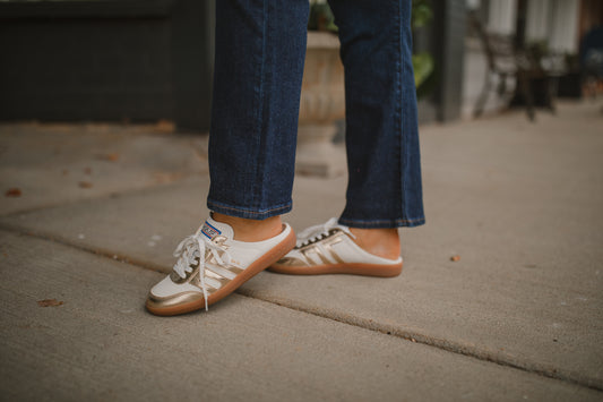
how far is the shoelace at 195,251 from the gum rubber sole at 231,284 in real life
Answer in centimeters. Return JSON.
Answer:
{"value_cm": 7.4}
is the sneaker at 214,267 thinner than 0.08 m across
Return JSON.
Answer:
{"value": false}
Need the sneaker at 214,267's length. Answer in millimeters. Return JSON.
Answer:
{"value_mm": 243}
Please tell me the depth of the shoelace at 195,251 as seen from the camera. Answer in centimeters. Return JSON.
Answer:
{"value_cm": 104.7}
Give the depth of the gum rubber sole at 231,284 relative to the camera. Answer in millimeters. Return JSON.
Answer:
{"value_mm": 1047}
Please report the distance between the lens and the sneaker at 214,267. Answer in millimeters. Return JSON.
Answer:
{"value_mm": 1039}
